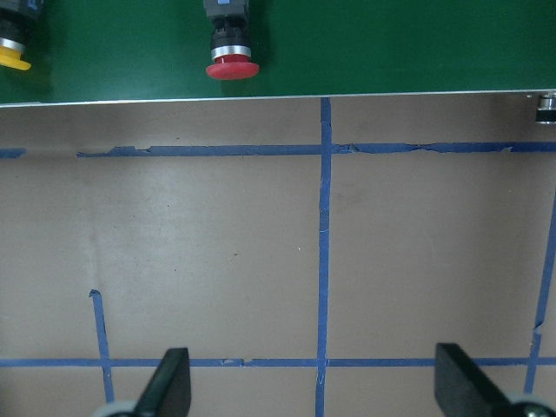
Between the point at (68, 347) and the point at (9, 53), what's closest to the camera?
Answer: The point at (9, 53).
Between the point at (81, 148) and the point at (183, 379), what's closest to the camera?
Answer: The point at (183, 379).
Between the point at (206, 325) and the point at (387, 16), what's closest to the camera?
Answer: The point at (387, 16).
